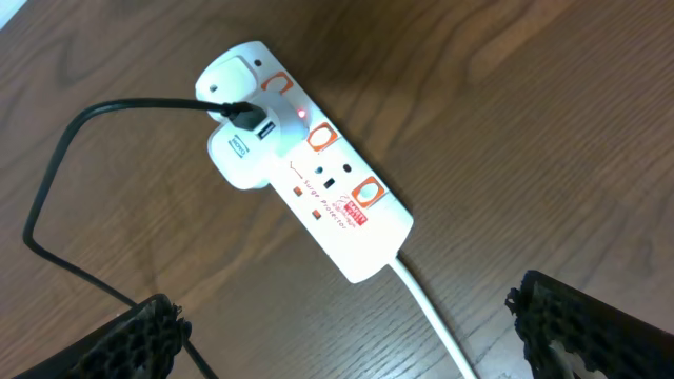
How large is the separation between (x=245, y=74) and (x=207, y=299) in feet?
0.643

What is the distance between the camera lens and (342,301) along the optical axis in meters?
0.280

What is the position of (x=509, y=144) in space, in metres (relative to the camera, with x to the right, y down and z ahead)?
(0.133, -0.033, 0.257)

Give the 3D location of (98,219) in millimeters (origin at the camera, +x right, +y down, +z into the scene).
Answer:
(-225, 30, 324)

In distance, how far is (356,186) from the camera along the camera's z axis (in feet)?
0.829

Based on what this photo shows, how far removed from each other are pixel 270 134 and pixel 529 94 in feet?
0.638

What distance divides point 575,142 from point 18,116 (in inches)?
20.00

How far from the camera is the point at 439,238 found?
0.266 meters

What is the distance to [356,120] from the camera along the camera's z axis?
279mm

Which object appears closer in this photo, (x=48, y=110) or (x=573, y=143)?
(x=573, y=143)

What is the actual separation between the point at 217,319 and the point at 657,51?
39.8 cm

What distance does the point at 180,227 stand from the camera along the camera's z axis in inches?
12.11

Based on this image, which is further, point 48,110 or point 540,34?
point 48,110

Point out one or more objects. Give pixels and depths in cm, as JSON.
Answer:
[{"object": "socket", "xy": [316, 180], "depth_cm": 25.8}]

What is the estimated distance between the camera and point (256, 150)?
0.233 metres

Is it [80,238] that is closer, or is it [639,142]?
[639,142]

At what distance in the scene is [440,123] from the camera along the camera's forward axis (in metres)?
0.267

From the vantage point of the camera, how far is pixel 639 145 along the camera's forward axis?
241mm
